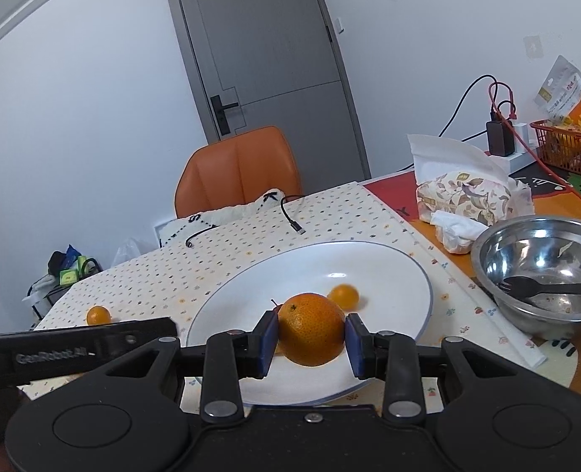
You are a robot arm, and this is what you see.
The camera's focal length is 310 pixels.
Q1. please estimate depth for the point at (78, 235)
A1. 68.4 in

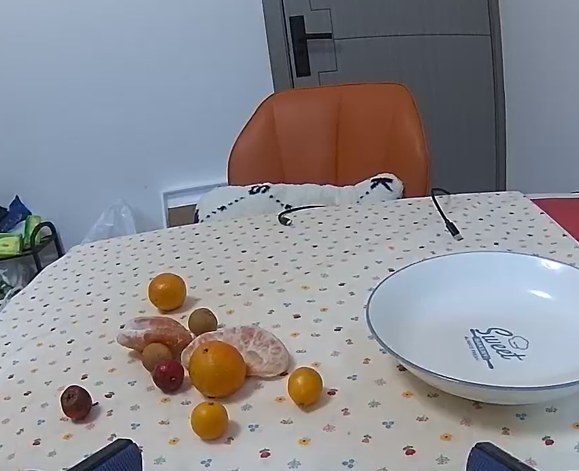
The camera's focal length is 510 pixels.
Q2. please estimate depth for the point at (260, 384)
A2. 14.3 in

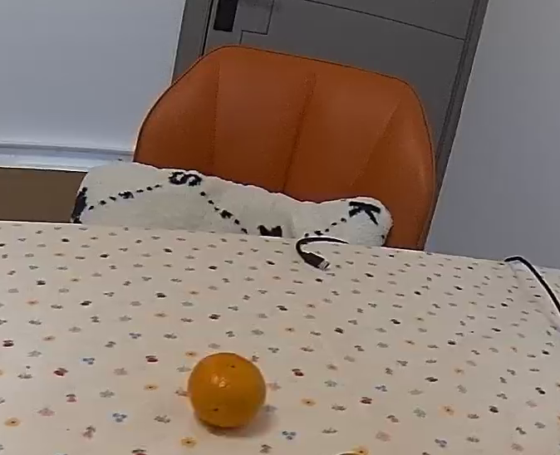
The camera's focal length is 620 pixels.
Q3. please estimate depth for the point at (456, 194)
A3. 73.4 in

